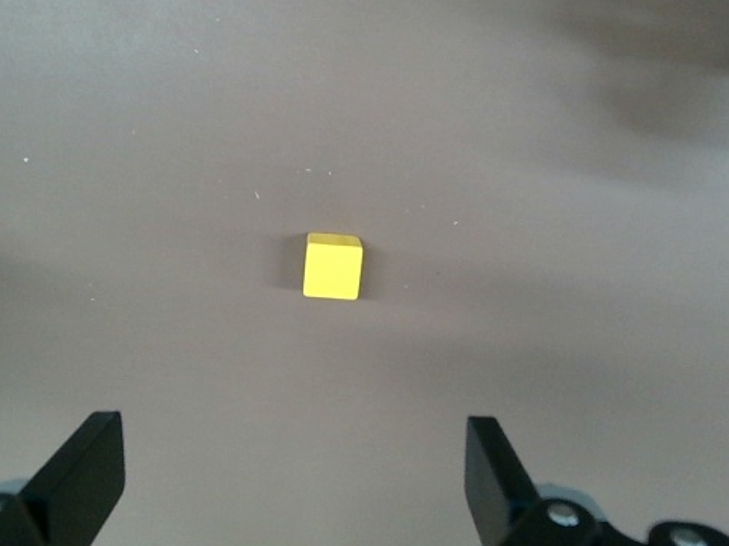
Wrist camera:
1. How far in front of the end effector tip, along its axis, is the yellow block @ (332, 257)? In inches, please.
14.0 inches
